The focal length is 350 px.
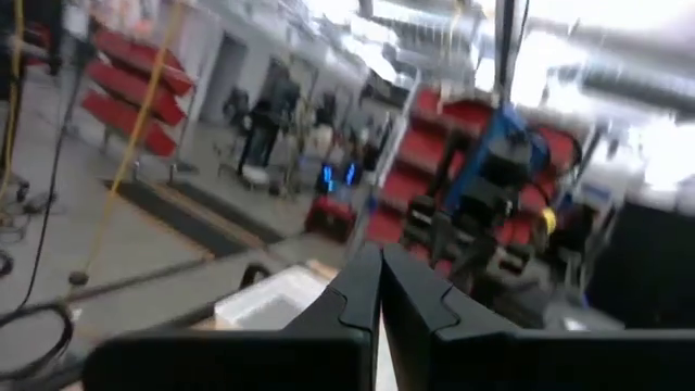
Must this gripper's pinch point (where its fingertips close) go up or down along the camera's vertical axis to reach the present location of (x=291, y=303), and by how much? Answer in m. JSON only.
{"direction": "down", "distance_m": 0.212}

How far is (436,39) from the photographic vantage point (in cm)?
393.9

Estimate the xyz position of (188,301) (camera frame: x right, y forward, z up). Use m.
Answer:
(-0.915, 1.981, -0.580)

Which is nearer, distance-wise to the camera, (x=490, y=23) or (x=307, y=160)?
(x=490, y=23)

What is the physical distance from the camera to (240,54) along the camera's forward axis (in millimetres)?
4305

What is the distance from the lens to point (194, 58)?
3.896 metres

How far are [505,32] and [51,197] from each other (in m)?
3.496

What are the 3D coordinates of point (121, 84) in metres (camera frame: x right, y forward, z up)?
(-2.153, 3.274, 1.079)

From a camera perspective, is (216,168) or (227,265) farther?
(216,168)

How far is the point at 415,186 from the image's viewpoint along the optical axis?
2629 millimetres

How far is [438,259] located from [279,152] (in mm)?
4213

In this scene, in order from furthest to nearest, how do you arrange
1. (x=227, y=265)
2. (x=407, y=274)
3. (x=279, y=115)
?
(x=279, y=115) → (x=227, y=265) → (x=407, y=274)

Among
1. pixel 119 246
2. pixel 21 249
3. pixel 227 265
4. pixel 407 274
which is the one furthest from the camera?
pixel 227 265

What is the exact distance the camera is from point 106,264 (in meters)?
2.011

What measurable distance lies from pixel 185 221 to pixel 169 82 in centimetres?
141.1

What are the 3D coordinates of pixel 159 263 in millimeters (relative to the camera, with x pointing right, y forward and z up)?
(-1207, 2210, -407)

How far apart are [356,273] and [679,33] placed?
4625mm

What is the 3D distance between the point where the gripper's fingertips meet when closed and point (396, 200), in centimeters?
256.4

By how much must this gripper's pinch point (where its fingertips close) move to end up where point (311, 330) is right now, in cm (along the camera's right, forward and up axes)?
(-1.6, -5.3, -0.2)

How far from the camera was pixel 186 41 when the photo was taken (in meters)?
3.785

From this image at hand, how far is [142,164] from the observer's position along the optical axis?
3.502 meters

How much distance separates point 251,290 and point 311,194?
388.6cm

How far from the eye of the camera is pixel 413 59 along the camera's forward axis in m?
4.074

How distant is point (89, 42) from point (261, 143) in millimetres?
1943

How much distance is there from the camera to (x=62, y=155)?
3215 millimetres

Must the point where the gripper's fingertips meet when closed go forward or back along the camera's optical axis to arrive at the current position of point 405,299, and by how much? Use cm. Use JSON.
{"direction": "back", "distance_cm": 3.3}

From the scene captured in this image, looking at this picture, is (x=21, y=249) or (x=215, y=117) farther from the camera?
(x=215, y=117)
